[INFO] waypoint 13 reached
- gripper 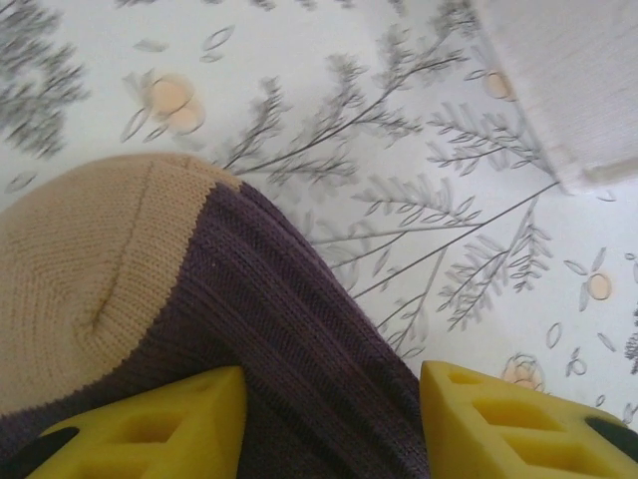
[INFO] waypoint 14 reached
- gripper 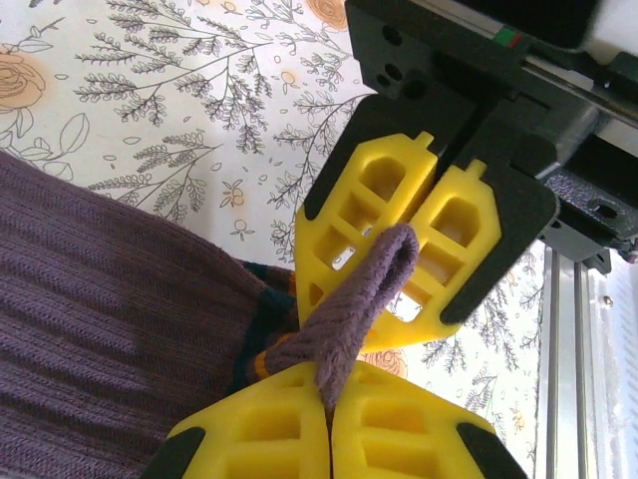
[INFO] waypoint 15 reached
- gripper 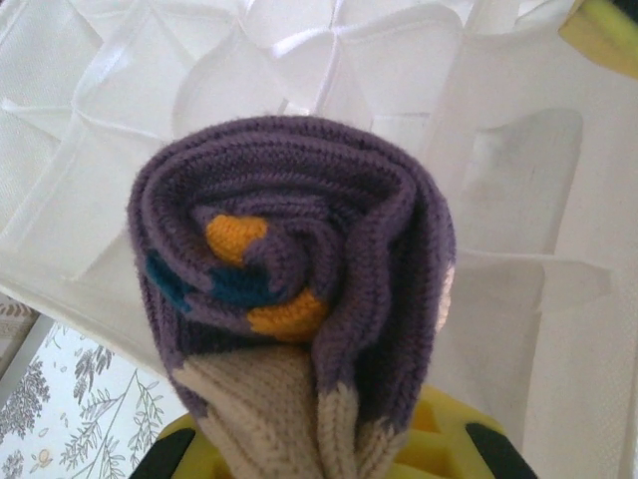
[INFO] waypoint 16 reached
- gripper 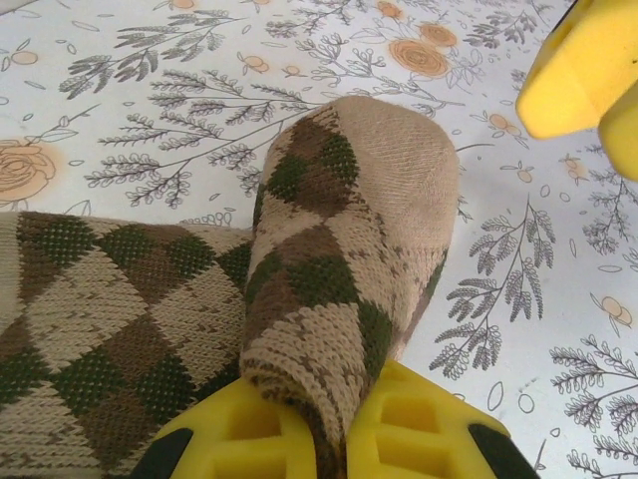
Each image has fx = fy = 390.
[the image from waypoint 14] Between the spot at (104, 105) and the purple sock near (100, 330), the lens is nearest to the purple sock near (100, 330).
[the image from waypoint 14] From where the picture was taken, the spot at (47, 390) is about 0.109 meters away.
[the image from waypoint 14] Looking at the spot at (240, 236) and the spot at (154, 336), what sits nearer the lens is the spot at (154, 336).
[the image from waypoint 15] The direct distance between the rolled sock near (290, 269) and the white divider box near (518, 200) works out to 0.174 meters.
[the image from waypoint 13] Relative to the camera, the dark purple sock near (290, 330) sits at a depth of 0.090 meters.
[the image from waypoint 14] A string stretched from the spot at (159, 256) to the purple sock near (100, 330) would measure 0.030 meters.
